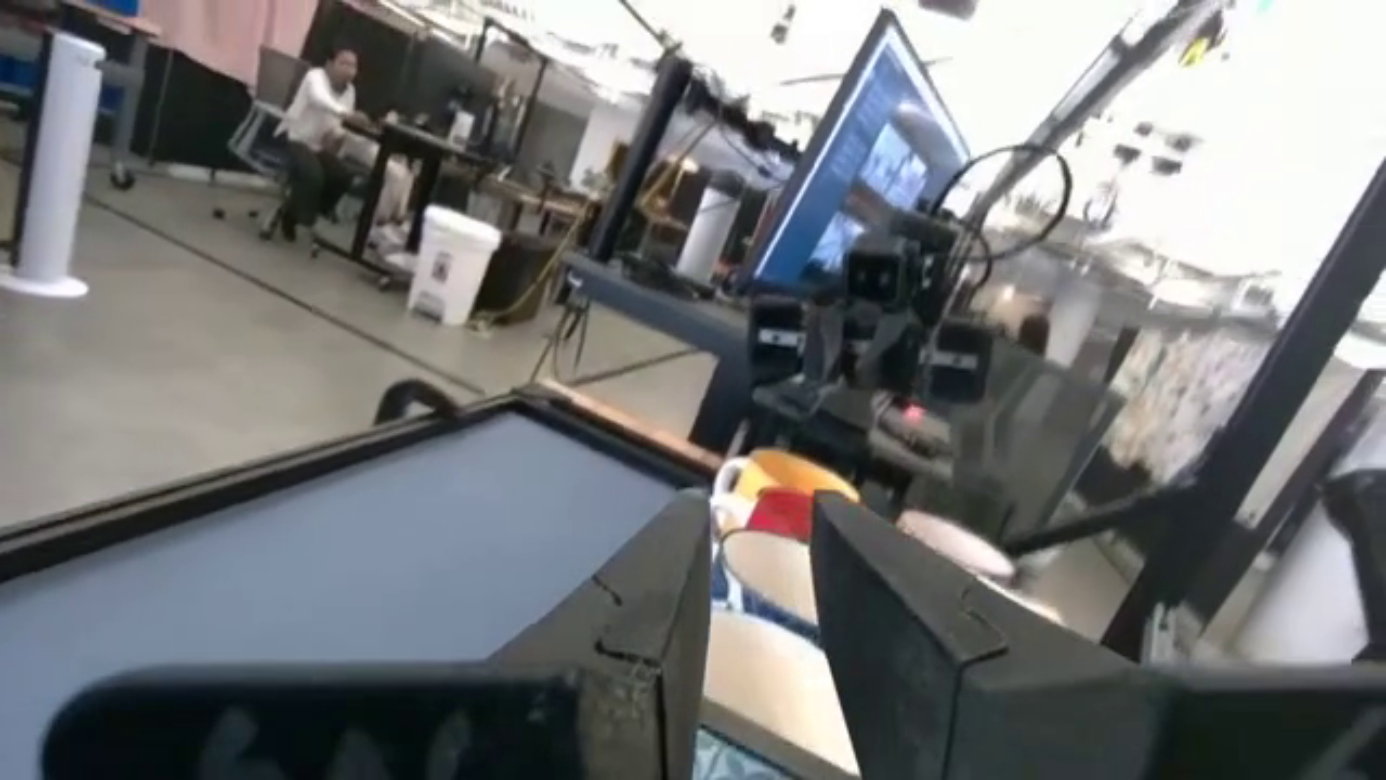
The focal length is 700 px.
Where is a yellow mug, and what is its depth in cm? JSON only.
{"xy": [759, 473], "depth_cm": 49.3}
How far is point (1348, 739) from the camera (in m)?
0.036
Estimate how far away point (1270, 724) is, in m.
0.036
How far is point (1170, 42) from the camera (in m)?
2.440
